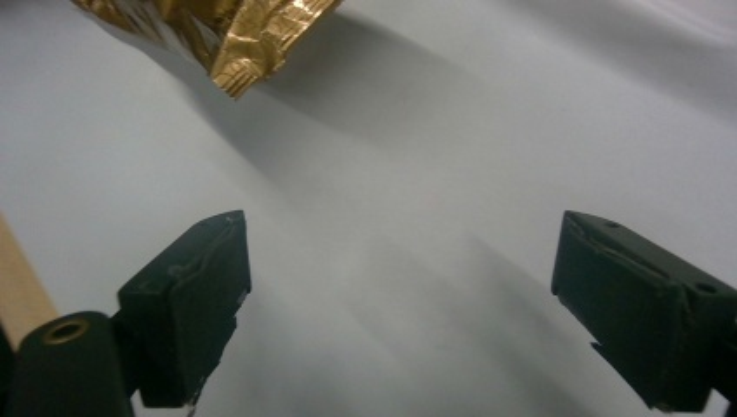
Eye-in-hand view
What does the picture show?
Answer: A gripper's view of a pale surface with part of a shiny gold wrapper at the top left.
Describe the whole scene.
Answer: A shiny gold foil packet, cut off by the top edge, sits over a smooth pale surface with soft shadows. Two dark gripper fingers reach in from the lower left and right with nothing between them. A strip of tan material shows at the left edge.
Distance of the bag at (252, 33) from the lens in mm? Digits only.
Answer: 125
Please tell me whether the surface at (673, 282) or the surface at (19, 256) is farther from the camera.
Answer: surface at (19, 256)
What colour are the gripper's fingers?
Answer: Very dark, nearly black
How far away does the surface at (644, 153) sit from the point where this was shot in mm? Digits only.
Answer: 136
